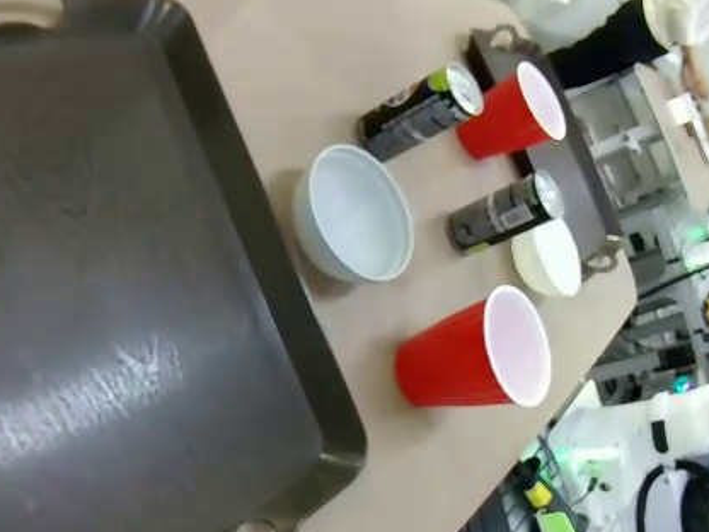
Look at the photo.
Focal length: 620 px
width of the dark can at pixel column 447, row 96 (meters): 0.049
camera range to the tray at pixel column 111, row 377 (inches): 14.2
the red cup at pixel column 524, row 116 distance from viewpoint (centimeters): 65.0
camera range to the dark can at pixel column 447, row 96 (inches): 20.3
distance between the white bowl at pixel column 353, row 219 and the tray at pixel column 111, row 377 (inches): 9.9
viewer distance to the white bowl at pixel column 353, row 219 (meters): 0.519
